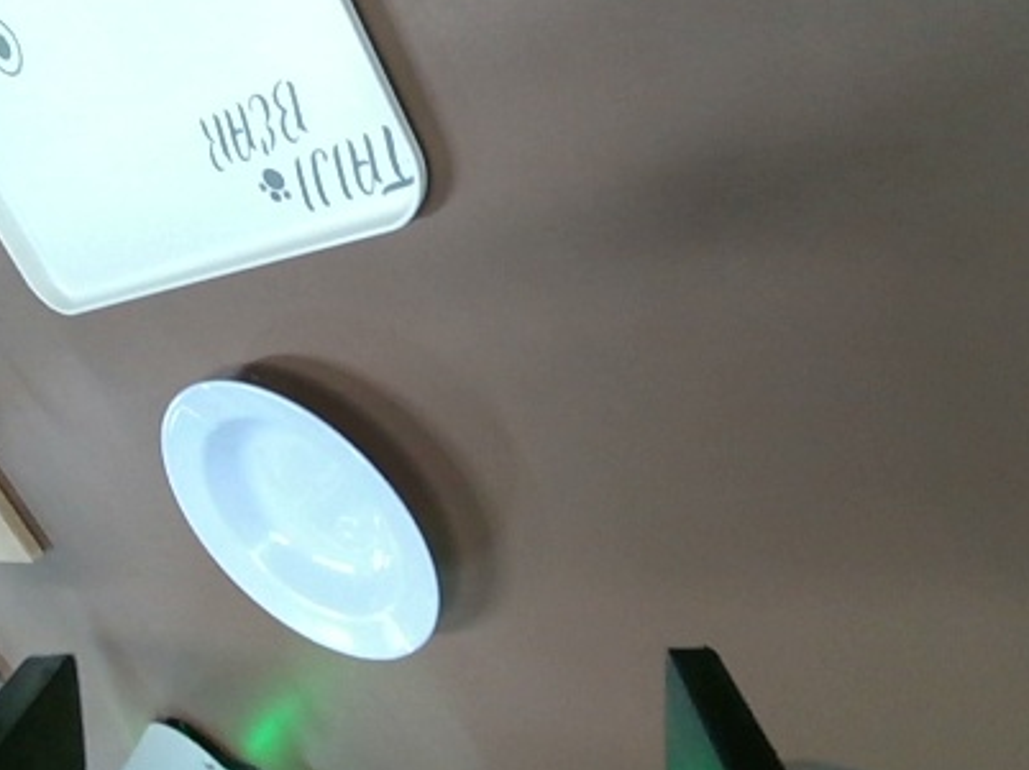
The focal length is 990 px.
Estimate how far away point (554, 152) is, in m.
0.425
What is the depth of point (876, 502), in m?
0.423
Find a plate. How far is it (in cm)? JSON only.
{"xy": [285, 502], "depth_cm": 66.9}
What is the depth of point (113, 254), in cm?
63.9
